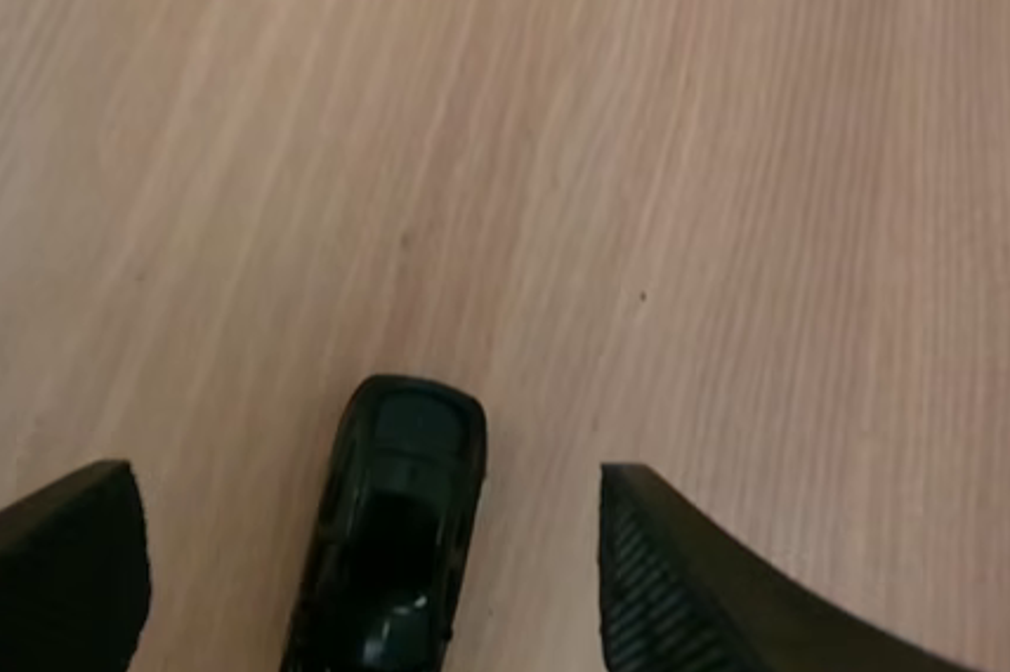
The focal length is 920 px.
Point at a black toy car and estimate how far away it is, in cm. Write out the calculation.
Pixel: (383, 585)
Edge pixels: (308, 559), (459, 595)
Size in pixels = sqrt((459 - 308)^2 + (595 - 559)^2) = 155 px
True size: about 2.7 cm
Depth = focal length * true size / size in pixels = 920 * 2.7 / 155 = 16.0 cm
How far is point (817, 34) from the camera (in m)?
0.230
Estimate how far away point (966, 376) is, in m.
0.210
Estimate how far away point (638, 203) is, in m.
0.207
